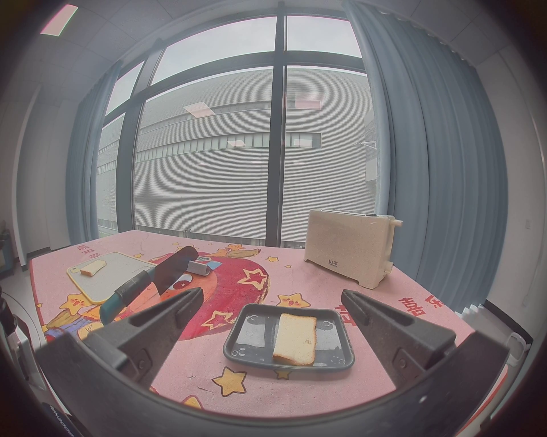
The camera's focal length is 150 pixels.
Which one is farther, camera-wise: point (161,164) or point (338,146)? Reply in plain English.
It's point (161,164).
How far off is point (348,226) from whoever took this picture? Round it. Reply in plain English.
Point (348,226) sits about 14 inches away.
In terms of distance to the camera, which is greater: point (288,276) or point (369,144)? Reply in plain English.
Point (369,144) is further.
What distance separates point (293,243) from point (338,146)? Round it. Reply in plain English.
Roughly 25 inches.
